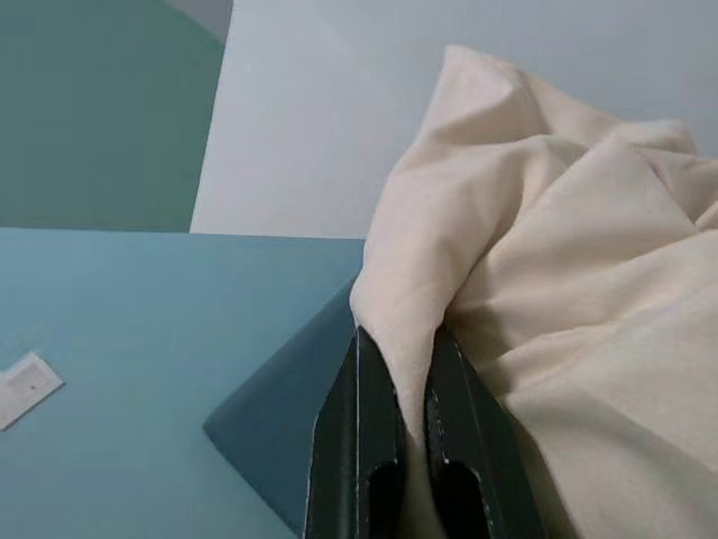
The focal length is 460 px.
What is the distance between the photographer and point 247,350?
2.963 ft

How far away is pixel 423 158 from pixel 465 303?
56 millimetres

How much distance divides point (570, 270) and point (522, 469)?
2.05 inches

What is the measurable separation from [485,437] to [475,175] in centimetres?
7.5

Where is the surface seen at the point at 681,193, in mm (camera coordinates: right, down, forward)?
(75, -16, 106)

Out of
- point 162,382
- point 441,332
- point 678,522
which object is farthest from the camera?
point 162,382

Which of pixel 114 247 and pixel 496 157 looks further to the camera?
pixel 114 247

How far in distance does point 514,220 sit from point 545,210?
0.010 metres

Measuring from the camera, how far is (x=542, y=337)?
0.096m

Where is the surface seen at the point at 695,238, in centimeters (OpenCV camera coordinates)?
(6.7, -0.5, 9.0)

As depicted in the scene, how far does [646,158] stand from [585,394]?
6.2cm

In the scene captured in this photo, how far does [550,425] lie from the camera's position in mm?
79

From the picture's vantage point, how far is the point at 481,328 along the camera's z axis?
10.4cm

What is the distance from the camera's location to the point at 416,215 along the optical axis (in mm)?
121

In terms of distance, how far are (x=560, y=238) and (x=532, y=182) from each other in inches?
0.61

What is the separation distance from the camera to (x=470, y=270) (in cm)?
11.0

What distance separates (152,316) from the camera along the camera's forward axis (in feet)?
2.839

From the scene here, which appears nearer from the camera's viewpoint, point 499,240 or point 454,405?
point 454,405

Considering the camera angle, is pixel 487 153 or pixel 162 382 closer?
pixel 487 153

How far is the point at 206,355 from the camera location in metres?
0.891

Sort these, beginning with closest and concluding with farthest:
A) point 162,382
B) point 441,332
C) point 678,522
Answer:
point 678,522 < point 441,332 < point 162,382

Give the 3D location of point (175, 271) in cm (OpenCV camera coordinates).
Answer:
(-35.6, 1.4, 88.0)

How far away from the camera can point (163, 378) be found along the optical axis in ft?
2.837
